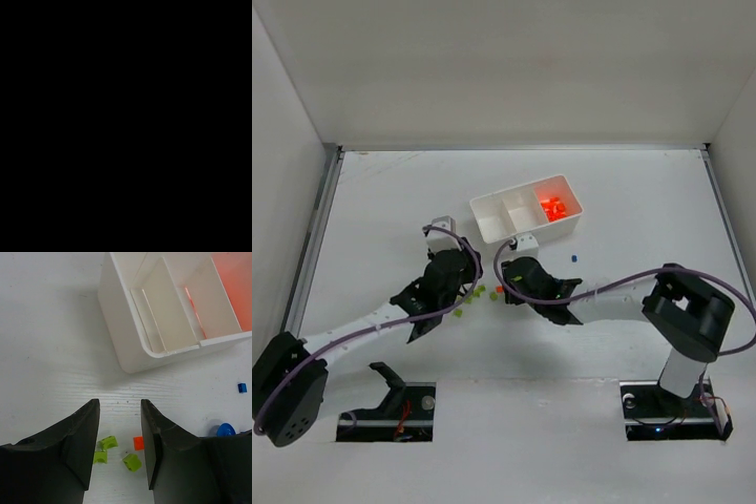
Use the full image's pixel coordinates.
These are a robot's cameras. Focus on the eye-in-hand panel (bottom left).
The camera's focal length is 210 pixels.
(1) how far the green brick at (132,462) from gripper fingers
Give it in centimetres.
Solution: 12.0 centimetres
